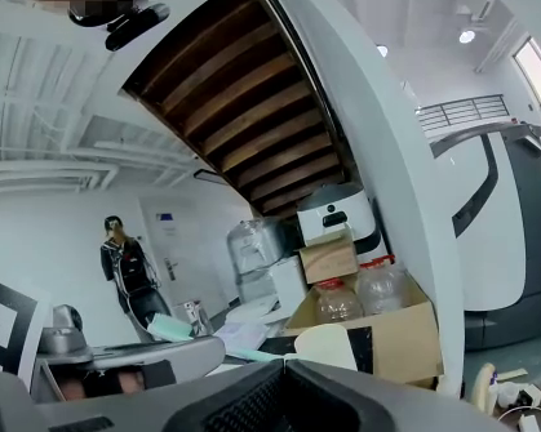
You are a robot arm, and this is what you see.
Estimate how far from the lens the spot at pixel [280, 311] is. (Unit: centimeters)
116.4 centimeters
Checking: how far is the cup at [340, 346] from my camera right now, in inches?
9.0 inches
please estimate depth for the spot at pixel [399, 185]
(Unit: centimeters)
67.8 centimeters
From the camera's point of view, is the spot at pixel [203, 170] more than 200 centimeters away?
yes
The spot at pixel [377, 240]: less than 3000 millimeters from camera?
yes
